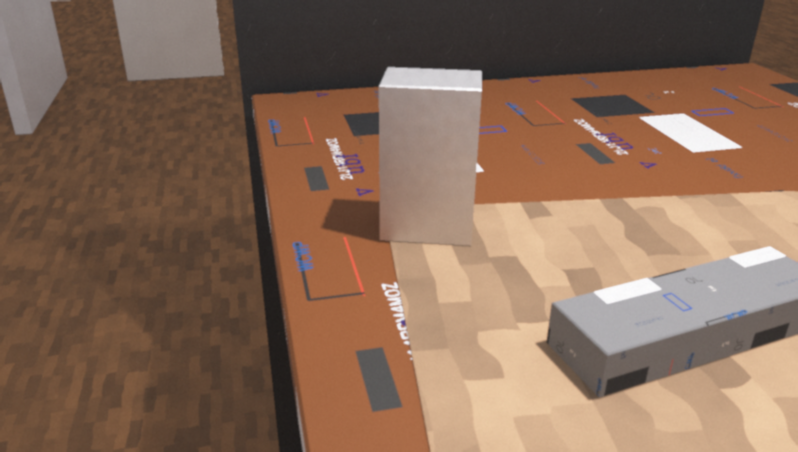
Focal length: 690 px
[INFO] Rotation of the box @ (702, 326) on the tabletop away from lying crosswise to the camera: 23°
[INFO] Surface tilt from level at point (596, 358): 90°
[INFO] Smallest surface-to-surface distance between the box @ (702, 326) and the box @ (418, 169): 109 mm
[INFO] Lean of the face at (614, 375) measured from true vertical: 0°
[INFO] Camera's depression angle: 29°
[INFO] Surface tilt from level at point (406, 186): 90°
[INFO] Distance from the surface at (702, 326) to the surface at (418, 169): 194 mm
